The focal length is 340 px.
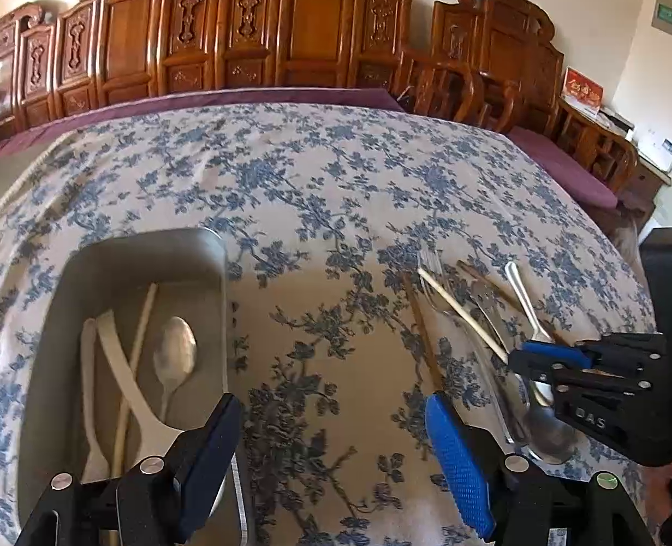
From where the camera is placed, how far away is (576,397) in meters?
0.139

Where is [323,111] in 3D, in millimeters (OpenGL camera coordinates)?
(-22, 306, -581)

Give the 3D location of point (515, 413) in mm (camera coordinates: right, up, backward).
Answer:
(133, -99, -205)

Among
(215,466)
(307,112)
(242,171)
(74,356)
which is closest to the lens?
(215,466)

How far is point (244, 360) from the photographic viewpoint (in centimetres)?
21.2

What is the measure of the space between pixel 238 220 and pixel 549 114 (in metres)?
1.642

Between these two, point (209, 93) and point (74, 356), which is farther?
point (209, 93)

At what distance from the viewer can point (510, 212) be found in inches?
16.20

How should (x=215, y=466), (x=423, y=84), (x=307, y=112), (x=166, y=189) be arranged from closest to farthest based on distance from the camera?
(x=215, y=466), (x=166, y=189), (x=307, y=112), (x=423, y=84)

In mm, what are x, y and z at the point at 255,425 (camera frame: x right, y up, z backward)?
(-48, -90, -181)

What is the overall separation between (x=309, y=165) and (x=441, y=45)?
44.89 inches

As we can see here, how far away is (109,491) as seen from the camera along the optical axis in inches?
2.26

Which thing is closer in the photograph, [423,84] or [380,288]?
[380,288]

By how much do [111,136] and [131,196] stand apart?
0.845 feet

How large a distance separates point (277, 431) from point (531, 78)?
169.3 cm

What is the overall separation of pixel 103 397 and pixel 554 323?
1.260 feet

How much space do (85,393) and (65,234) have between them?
0.700 feet

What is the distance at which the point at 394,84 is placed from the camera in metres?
1.143

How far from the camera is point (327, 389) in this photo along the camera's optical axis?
0.205 m

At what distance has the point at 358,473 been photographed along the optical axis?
0.168 metres

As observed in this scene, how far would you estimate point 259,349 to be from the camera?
0.220 metres

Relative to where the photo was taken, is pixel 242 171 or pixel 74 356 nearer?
pixel 74 356

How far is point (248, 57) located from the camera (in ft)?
3.341
